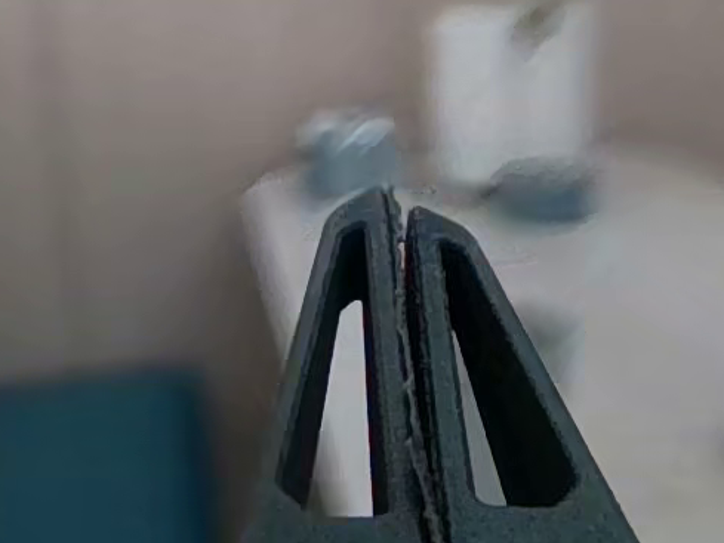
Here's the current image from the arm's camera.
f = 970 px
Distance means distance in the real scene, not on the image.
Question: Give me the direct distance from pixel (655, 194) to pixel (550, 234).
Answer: 23 centimeters

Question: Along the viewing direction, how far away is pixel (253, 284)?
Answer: 162 centimeters

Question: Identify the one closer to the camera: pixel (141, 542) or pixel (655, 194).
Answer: pixel (141, 542)

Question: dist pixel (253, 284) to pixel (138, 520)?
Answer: 56 centimeters

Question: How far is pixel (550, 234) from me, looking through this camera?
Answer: 116 centimeters

